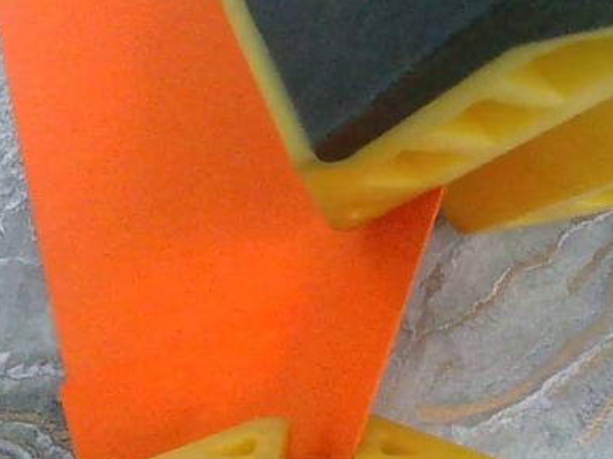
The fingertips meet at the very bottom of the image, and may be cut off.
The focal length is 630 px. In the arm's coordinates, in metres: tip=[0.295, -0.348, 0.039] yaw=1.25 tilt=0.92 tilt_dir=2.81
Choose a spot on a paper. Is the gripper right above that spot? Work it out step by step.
Paper: pixel (189, 185)
Going straight down, the gripper lands at: (315, 453)
Gap right in the picture ≈ -0.025 m
Gap up in the picture ≈ 0.053 m
Picture right, in the arm's axes = (cos(yaw), sin(yaw)) = (cos(1.25), sin(1.25)) = (0.315, 0.949)
Picture up, in the arm's axes = (-sin(yaw), cos(yaw)) = (-0.949, 0.315)
Move = gap right * picture right + gap up * picture up = -0.025 * (0.315, 0.949) + 0.053 * (-0.949, 0.315) = (-0.058, -0.007) m
Goal = tip + move = (0.295, -0.348) + (-0.058, -0.007) = (0.237, -0.355) m
Length of the move = sqrt((-0.058)^2 + (-0.007)^2) = 0.058 m
Lined up (within 0.02 m)? 0.058 >= 0.02, so no
